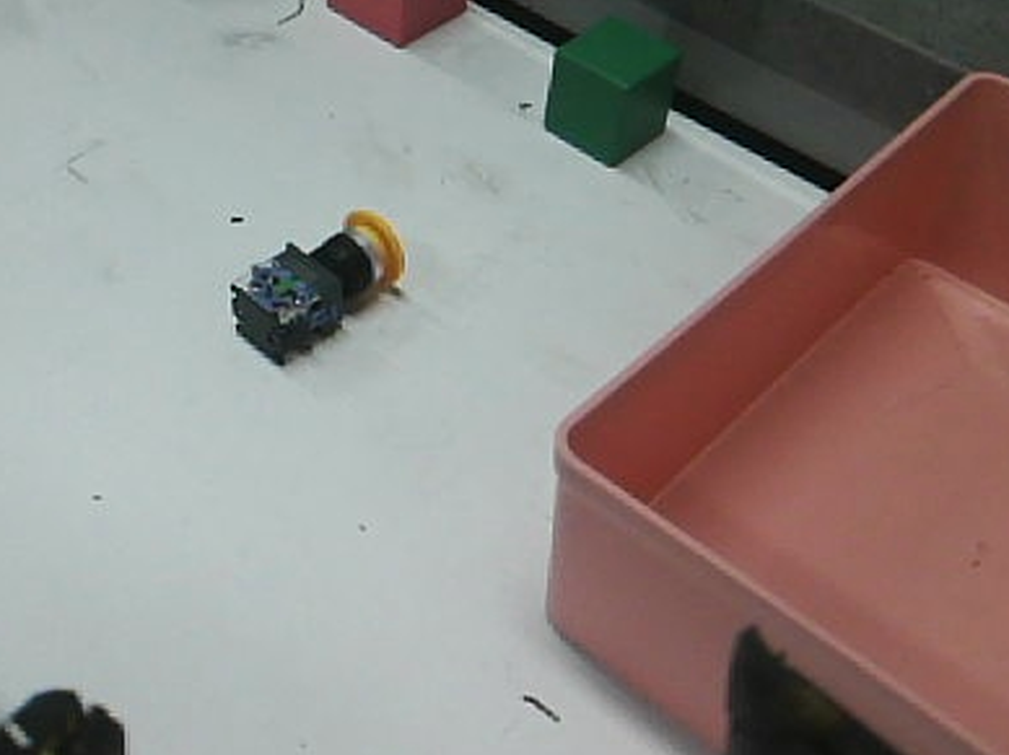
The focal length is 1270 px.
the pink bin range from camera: 54.8 cm
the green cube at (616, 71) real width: 6.4 cm
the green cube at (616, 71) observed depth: 64.7 cm
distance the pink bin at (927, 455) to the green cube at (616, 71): 24.4 cm
